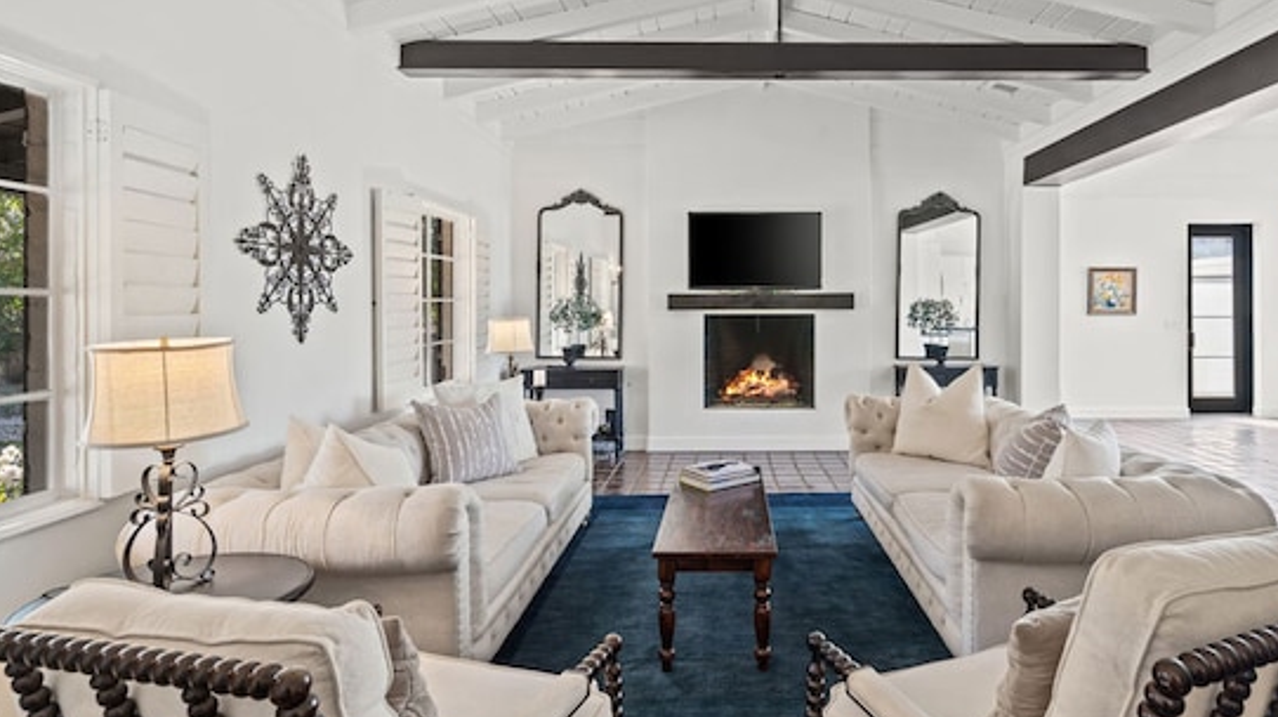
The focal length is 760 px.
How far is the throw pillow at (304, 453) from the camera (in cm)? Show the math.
Opposite edges: (300, 417), (288, 490)
True size: about 26.4 cm
Size in pixels = sqrt((300 - 288)^2 + (490 - 417)^2) = 74 px
Depth = focal length * true size / size in pixels = 760 * 26.4 / 74 = 271.1 cm
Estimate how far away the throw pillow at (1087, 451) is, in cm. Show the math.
Opposite edges: (1046, 466), (1121, 466)
True size: about 27.5 cm
Size in pixels = 1121 - 1046 = 75 px
Depth = focal length * true size / size in pixels = 760 * 27.5 / 75 = 278.7 cm
